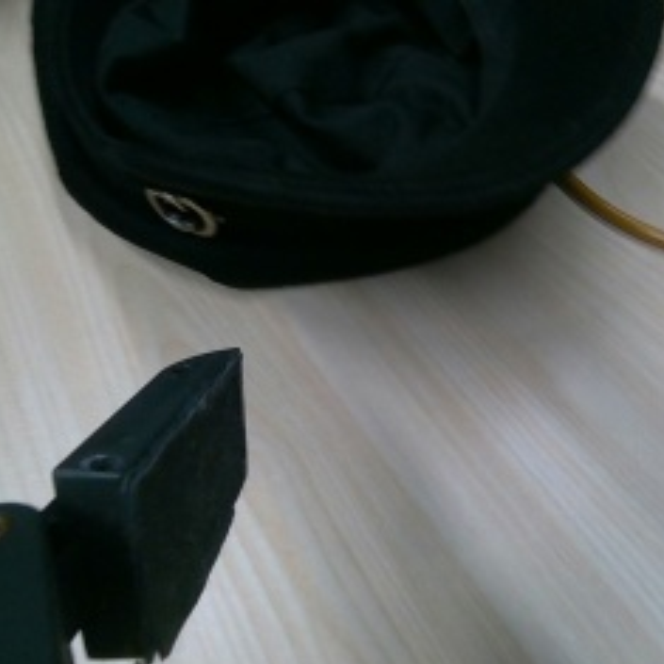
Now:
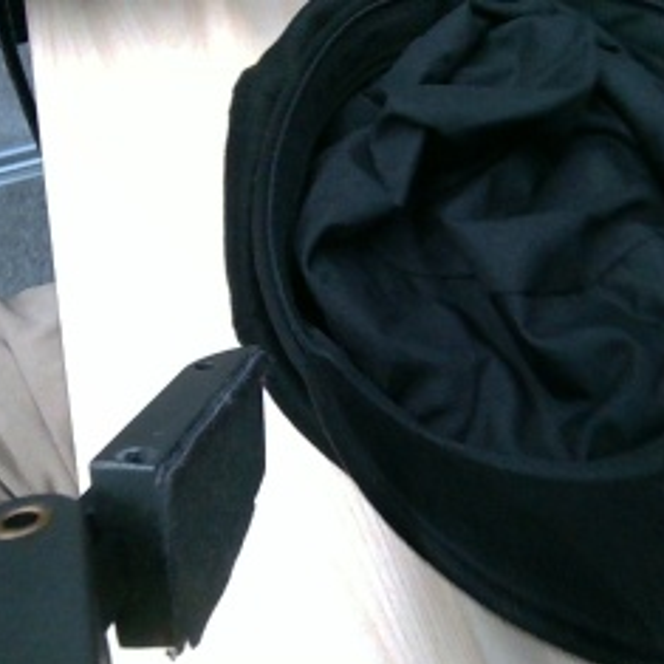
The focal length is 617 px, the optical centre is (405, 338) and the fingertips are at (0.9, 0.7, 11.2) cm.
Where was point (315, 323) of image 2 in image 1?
[120, 135]
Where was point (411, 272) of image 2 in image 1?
[220, 123]
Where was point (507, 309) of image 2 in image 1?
[286, 106]
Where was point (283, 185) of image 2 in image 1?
[76, 45]
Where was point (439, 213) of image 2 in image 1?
[227, 59]
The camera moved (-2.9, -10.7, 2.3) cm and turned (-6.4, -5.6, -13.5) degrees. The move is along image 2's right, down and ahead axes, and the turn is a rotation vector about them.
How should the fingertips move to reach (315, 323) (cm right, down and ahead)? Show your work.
In image 1: (120, 135)
Lens distortion: small
Without the rotation = (120, 135) rotated by (6.4, 5.6, 13.5) degrees = (241, 9)
Shift in y = 9 - 323 = -314 px
Pixels from centre = 9 - 338 = -329 px
Depth = (focal length * move down - pixels from centre * move ahead) / shift = (617 * (-10.7) - (-329) * 2.3) / (-314) = (-6601.9 - (-756.7)) / (-314) = -5845.2 / (-314) = 18.6 cm
Right of the camera = (x - centre x) * depth / focal length = (315 - 405) * 18.6 / 617 = -2.7 cm
Down from the camera = (y - centre y) * depth / focal length = (323 - 338) * 18.6 / 617 = -0.5 cm
Offset = (right, down, depth) - fingertips = (-2.7, -0.5, 18.6) - (0.9, 0.7, 11.2) = (-3.6, -1.2, 7.4) cm
Between the fingers? no
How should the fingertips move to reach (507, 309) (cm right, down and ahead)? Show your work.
In image 1: (286, 106)
Lens distortion: small
Without the rotation = (286, 106) rotated by (6.4, 5.6, 13.5) degrees = (410, 11)
Shift in y = 11 - 309 = -298 px
Pixels from centre = 11 - 338 = -327 px
Depth = (focal length * move down - pixels from centre * move ahead) / shift = (617 * (-10.7) - (-327) * 2.3) / (-298) = (-6601.9 - (-752.1)) / (-298) = -5849.8 / (-298) = 19.6 cm
Right of the camera = (x - centre x) * depth / focal length = (507 - 405) * 19.6 / 617 = 3.2 cm
Down from the camera = (y - centre y) * depth / focal length = (309 - 338) * 19.6 / 617 = -0.9 cm
Offset = (right, down, depth) - fingertips = (3.2, -0.9, 19.6) - (0.9, 0.7, 11.2) = (2.3, -1.6, 8.4) cm
Between the fingers? no
